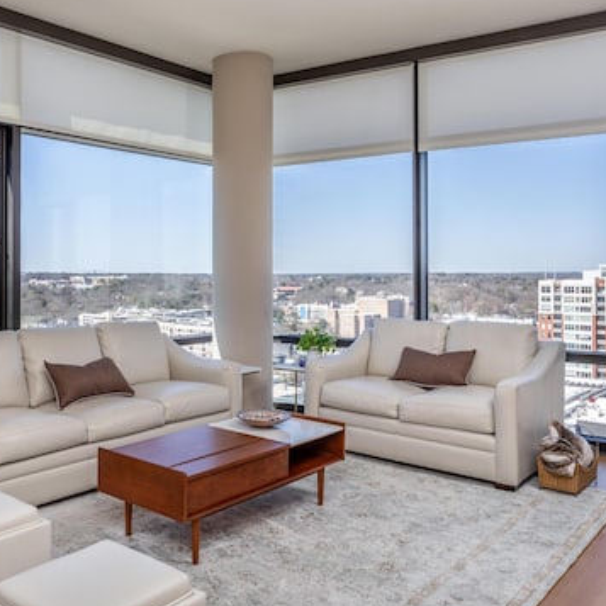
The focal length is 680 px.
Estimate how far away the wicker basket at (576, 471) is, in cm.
388.3
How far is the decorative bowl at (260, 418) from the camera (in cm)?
384.6
